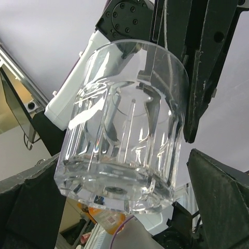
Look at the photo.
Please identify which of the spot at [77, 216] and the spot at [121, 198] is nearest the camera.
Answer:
The spot at [121, 198].
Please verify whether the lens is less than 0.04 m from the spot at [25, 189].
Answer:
No.
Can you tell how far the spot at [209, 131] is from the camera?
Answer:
Roughly 0.635 m.
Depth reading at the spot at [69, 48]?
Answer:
Roughly 0.665 m.
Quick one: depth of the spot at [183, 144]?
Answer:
Roughly 0.680 m.
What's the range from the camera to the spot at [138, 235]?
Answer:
Roughly 0.671 m.
